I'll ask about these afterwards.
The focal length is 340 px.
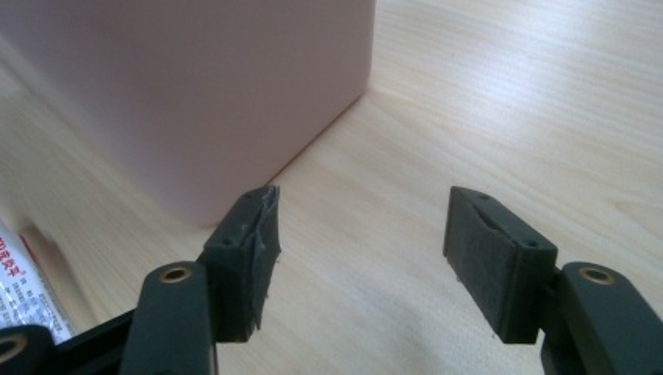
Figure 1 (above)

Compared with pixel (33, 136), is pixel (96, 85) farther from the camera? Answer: no
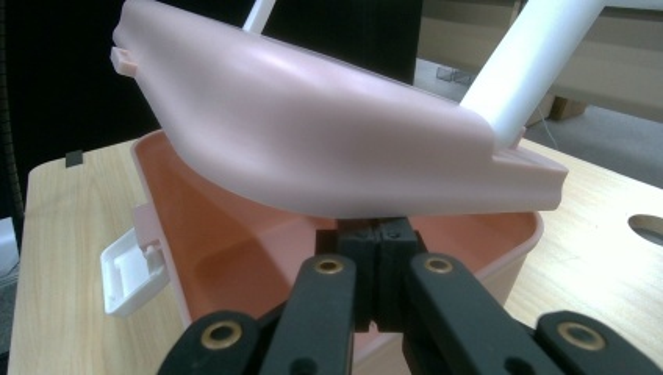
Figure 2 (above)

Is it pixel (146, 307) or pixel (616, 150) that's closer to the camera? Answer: pixel (146, 307)
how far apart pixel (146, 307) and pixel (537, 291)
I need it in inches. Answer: 12.4 inches
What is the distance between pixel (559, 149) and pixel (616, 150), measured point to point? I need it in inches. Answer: 11.2 inches
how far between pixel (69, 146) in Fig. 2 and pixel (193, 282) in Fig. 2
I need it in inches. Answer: 31.7 inches
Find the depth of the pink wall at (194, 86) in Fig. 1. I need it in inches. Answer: 4.6 inches
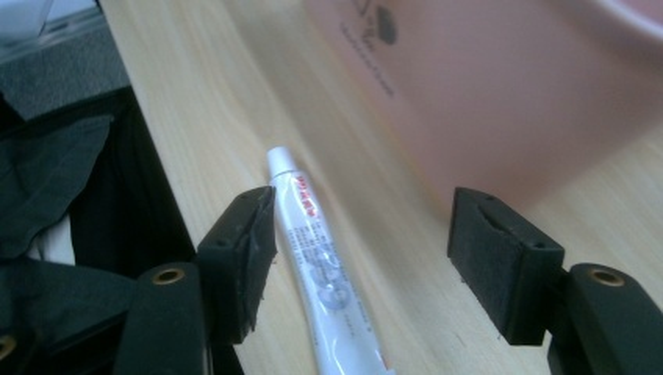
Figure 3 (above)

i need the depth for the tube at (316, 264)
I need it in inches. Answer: 6.0 inches
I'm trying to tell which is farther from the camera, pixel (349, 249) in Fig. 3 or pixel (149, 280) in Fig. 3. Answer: pixel (349, 249) in Fig. 3
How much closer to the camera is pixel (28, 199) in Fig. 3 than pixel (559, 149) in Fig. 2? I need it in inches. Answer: 57.0 inches
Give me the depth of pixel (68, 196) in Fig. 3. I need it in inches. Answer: 10.8 inches
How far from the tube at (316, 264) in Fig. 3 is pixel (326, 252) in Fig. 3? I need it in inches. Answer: 0.3 inches
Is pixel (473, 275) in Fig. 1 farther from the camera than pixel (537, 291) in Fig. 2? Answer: no
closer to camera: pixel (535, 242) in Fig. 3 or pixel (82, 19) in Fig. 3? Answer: pixel (535, 242) in Fig. 3
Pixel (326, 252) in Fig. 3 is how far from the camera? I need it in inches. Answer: 6.1 inches
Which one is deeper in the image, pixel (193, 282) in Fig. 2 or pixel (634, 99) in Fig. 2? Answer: pixel (634, 99) in Fig. 2
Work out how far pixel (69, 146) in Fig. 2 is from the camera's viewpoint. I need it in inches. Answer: 33.4 inches
